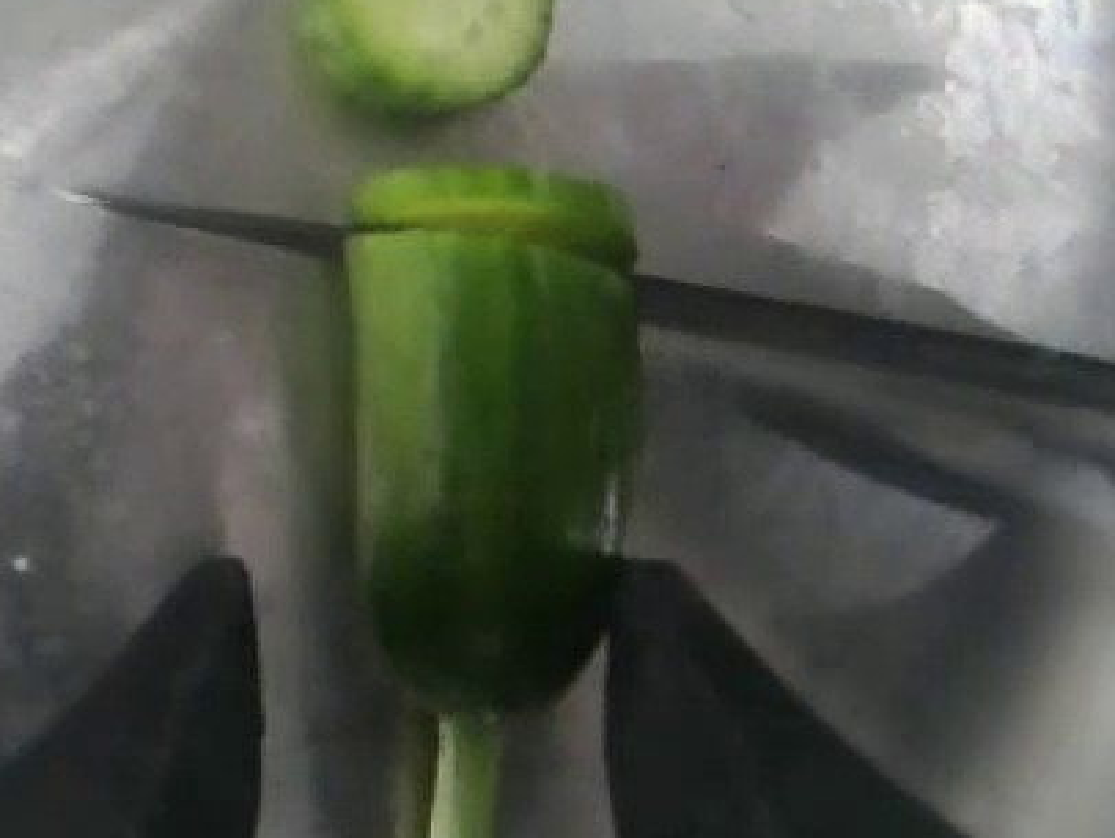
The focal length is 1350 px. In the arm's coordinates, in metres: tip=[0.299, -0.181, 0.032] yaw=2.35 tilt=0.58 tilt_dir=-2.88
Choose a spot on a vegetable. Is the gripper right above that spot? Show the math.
Vegetable: at (484, 468)
Going straight down, the gripper lands at: (432, 660)
Error right in the image ~ 0.000 m
Error up in the image ~ 0.017 m
Image right, in the arm's axes = (cos(yaw), sin(yaw)) = (cos(2.35), sin(2.35)) = (-0.703, 0.711)
Image up, in the arm's axes = (-sin(yaw), cos(yaw)) = (-0.711, -0.703)
Move = error right * image right + error up * image up = 0.000 * (-0.703, 0.711) + 0.017 * (-0.711, -0.703) = (-0.012, -0.012) m
Target = tip + move = (0.299, -0.181) + (-0.012, -0.012) = (0.287, -0.193) m
Distance to move = sqrt((-0.012)**2 + (-0.012)**2) = 0.017 m
Lined up (within 0.02 m)? 0.017 < 0.02, so yes
